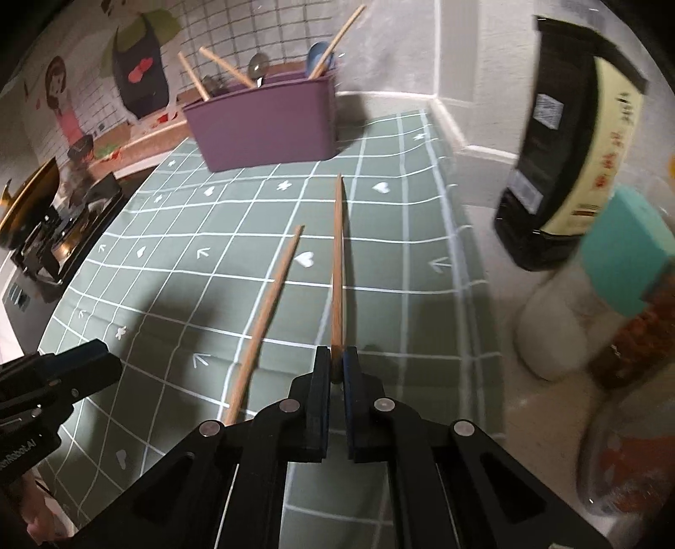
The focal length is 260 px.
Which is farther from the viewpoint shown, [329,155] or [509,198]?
[329,155]

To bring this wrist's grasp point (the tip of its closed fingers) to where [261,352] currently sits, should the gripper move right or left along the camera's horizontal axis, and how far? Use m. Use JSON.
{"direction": "left", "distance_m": 0.047}

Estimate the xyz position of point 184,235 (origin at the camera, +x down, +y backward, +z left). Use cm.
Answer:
(-5.2, -23.2, 15.6)

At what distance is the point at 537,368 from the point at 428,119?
1.061 ft

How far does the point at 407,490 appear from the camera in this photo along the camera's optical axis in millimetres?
45

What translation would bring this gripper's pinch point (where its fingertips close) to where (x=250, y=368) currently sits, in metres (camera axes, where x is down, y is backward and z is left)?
(0.013, -0.016, 0.053)

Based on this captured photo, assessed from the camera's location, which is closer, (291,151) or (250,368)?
(250,368)

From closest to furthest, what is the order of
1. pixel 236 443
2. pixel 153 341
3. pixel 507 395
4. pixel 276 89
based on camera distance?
pixel 236 443
pixel 507 395
pixel 153 341
pixel 276 89

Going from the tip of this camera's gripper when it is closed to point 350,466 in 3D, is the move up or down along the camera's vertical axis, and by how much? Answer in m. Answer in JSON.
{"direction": "down", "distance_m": 0.055}

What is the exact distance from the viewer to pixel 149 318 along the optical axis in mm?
173

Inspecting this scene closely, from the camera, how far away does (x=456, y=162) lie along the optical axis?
0.631ft

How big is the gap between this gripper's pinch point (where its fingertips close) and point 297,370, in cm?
2.9

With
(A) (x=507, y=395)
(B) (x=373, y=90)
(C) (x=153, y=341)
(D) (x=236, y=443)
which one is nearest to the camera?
(D) (x=236, y=443)

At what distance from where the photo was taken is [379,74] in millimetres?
286

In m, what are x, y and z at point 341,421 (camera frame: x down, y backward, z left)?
(0.071, -0.123, -0.003)

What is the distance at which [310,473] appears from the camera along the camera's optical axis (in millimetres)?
108

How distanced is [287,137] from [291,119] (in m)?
0.025

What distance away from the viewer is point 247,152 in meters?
0.279

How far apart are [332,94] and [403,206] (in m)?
0.161

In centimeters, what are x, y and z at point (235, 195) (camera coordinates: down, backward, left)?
(-9.9, -25.7, 11.1)

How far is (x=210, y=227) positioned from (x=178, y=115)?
363mm

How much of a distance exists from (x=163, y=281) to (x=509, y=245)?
0.299m

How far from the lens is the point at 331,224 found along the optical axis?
21.4 cm

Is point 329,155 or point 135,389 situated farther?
point 329,155

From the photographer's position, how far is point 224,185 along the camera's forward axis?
0.273 metres

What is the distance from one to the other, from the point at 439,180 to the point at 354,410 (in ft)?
0.694

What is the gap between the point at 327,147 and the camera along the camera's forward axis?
0.893ft
